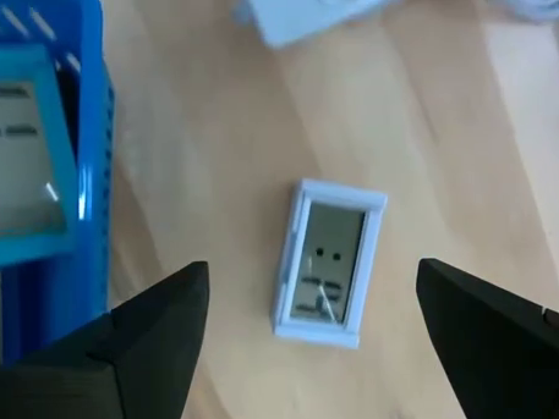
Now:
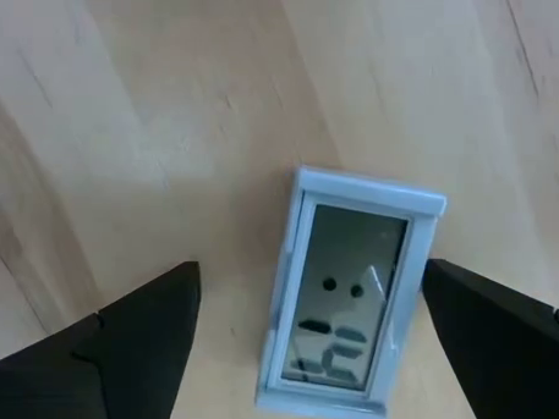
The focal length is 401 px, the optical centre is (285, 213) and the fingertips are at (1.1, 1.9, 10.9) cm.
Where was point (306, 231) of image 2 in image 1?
[305, 218]
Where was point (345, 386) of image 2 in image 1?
[330, 322]
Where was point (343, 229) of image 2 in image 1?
[327, 217]
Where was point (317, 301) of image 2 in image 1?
[312, 263]
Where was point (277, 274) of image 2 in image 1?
[285, 247]
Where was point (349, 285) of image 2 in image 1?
[331, 252]
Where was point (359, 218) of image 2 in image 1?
[336, 210]
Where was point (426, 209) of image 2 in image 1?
[377, 202]
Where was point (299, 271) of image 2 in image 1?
[301, 244]
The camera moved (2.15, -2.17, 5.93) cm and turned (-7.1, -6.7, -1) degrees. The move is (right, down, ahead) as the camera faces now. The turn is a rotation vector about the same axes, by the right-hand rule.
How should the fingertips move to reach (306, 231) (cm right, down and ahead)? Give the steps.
Match in image 1: (305, 218)
Lens distortion: small
Without the rotation = (305, 218) rotated by (7.1, 6.7, 1) degrees = (353, 169)
Parallax in y = 169 - 231 = -62 px
Pixels from centre = 169 - 213 = -44 px
Depth = (focal length * move down - pixels from centre * move ahead) / parallax = (401 * (-2.17) - (-44) * 5.93) / (-62) = (-870.17 - (-260.92)) / (-62) = -609.25 / (-62) = 9.8 cm
Right of the camera = (x - centre x) * depth / focal length = (306 - 285) * 9.8 / 401 = 0.5 cm
Down from the camera = (y - centre y) * depth / focal length = (231 - 213) * 9.8 / 401 = 0.4 cm
From the fingertips = (right, down, depth) - fingertips = (0.5, 0.4, 9.8) - (1.1, 1.9, 10.9) = (-0.6, -1.5, -1.1) cm
Between the fingers? maybe
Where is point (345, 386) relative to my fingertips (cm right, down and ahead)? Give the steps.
Match in image 1: (330, 322)
Lens distortion: small
Without the rotation = (330, 322) rotated by (7.1, 6.7, 1) degrees = (375, 273)
Parallax in y = 273 - 386 = -113 px
Pixels from centre = 273 - 213 = 60 px
Depth = (focal length * move down - pixels from centre * move ahead) / parallax = (401 * (-2.17) - 60 * 5.93) / (-113) = (-870.17 - 355.8) / (-113) = -1225.97 / (-113) = 10.8 cm
Right of the camera = (x - centre x) * depth / focal length = (345 - 285) * 10.8 / 401 = 1.6 cm
Down from the camera = (y - centre y) * depth / focal length = (386 - 213) * 10.8 / 401 = 4.7 cm
From the fingertips = (right, down, depth) - fingertips = (1.6, 4.7, 10.8) - (1.1, 1.9, 10.9) = (0.5, 2.8, -0.1) cm
Between the fingers? no
